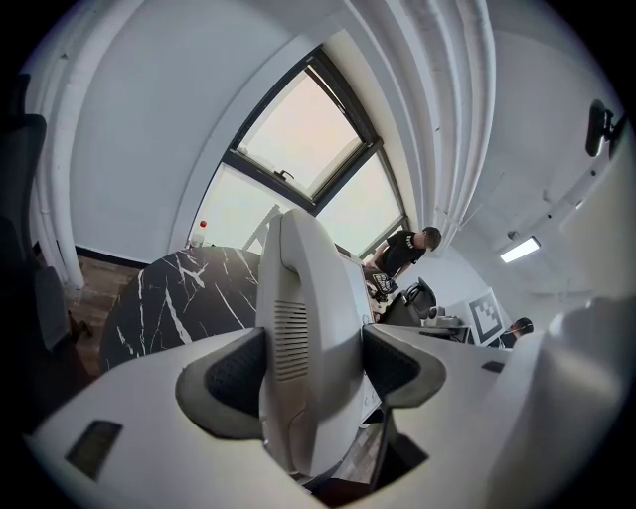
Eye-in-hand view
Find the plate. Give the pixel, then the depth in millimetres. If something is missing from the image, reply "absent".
absent
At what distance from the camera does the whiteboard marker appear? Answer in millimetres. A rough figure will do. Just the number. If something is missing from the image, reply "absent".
absent
